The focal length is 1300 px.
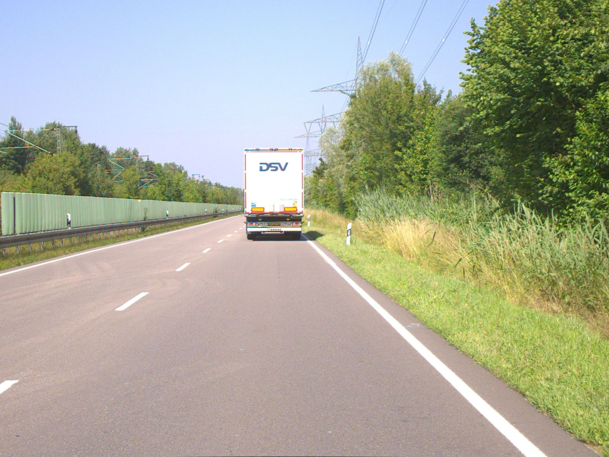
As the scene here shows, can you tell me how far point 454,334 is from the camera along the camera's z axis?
15139mm

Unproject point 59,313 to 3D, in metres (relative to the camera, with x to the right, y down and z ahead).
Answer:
(-3.44, 1.19, 18.27)

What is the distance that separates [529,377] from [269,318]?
6901 mm

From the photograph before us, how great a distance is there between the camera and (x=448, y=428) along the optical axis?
9.08 meters

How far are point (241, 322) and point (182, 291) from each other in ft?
20.0

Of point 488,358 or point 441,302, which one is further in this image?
point 441,302

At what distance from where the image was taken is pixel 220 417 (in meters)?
9.43

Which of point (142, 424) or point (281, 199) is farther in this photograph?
point (281, 199)

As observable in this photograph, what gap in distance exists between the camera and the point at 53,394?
10573 mm

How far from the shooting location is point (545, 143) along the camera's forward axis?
29115mm

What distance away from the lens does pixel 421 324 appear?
55.2 ft

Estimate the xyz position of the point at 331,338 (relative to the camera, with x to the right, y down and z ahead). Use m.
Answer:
(0.31, 1.27, 15.13)

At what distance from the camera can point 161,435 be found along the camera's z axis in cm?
868

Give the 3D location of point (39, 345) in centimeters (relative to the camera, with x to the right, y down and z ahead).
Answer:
(-291, 127, 1424)

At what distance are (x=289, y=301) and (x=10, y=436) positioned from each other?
1193 centimetres

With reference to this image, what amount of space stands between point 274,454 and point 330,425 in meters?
1.20

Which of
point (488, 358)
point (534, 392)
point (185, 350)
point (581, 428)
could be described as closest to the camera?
point (581, 428)

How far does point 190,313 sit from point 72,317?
1.71m

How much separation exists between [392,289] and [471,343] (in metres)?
9.44

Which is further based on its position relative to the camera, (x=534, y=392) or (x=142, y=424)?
(x=534, y=392)

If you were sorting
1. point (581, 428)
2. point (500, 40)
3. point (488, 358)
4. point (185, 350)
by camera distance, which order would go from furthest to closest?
point (500, 40)
point (185, 350)
point (488, 358)
point (581, 428)

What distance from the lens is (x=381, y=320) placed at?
17.4 m

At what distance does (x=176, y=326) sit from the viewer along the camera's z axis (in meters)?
16.5
